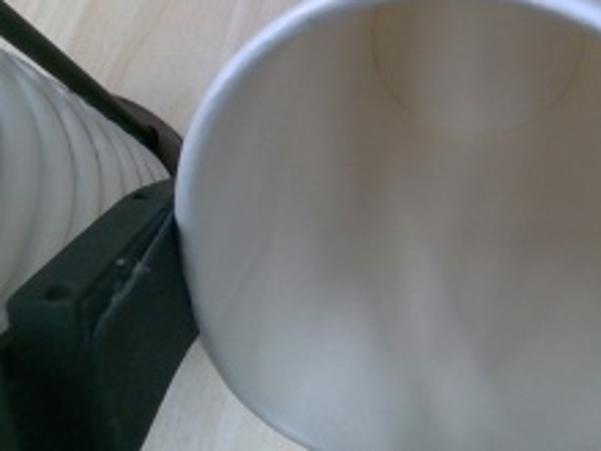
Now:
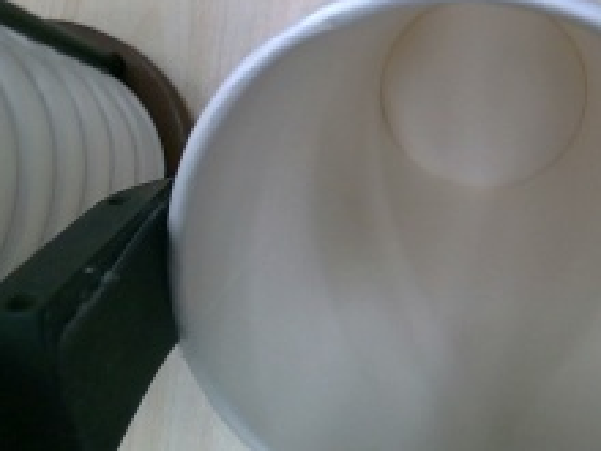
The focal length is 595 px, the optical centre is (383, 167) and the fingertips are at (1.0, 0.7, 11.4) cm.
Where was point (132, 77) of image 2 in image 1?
[163, 151]
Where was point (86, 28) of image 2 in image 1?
[126, 101]
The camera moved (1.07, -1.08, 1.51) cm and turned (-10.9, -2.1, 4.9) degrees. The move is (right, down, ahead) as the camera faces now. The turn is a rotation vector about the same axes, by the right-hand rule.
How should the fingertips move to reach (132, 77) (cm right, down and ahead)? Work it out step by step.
Match in image 1: (163, 151)
Lens distortion: small
Without the rotation = (163, 151) rotated by (10.9, 2.1, -4.9) degrees = (178, 55)
Disparity in x = 178 - 132 = 46 px
Pixels from centre = 178 - 383 = -205 px
Depth = (focal length * move right - pixels from centre * move ahead) / disparity = (595 * 1.07 - (-205) * 1.51) / 46 = (636.65 - (-309.55)) / 46 = 946.2 / 46 = 20.6 cm
Right of the camera = (x - centre x) * depth / focal length = (132 - 383) * 20.6 / 595 = -8.7 cm
Down from the camera = (y - centre y) * depth / focal length = (77 - 167) * 20.6 / 595 = -3.1 cm
From the fingertips = (right, down, depth) - fingertips = (-8.7, -3.1, 20.6) - (1.0, 0.7, 11.4) = (-9.7, -3.8, 9.2) cm
Between the fingers? no
